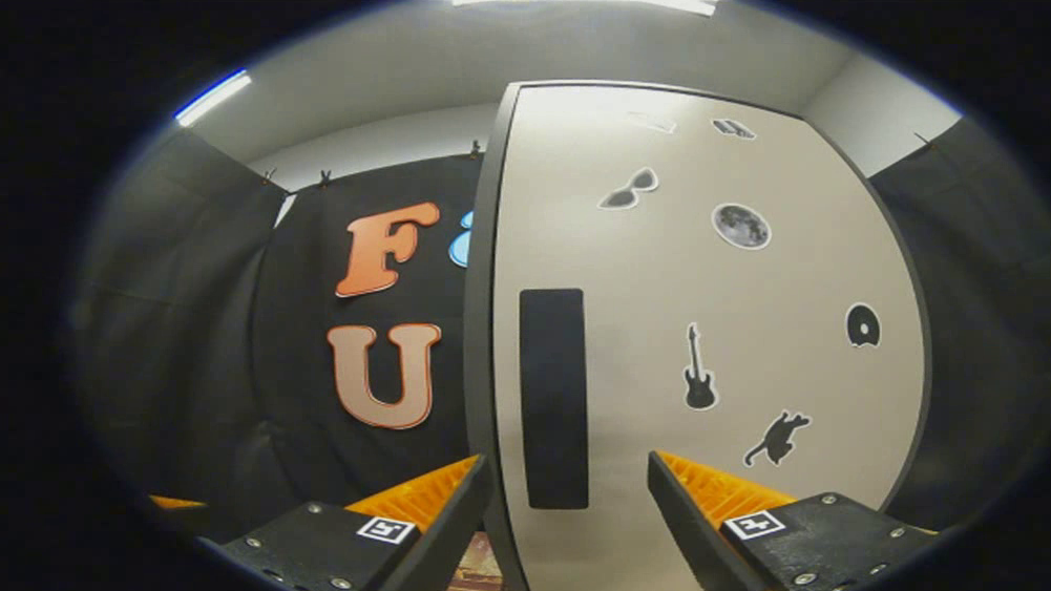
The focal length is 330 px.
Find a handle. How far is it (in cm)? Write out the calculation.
Pixel: (552, 396)
Opposite edges: (520, 400), (586, 398)
Size in the image = sqrt((586 - 520)^2 + (400 - 398)^2) = 66 px
Physical size ≈ 3.3 cm
Depth = focal length * physical size / size in the image = 330 * 3.3 / 66 = 16.5 cm
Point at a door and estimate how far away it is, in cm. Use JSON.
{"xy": [731, 362], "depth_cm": 18.4}
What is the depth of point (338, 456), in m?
0.60
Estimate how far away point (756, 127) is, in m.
0.24
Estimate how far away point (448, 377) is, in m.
0.64
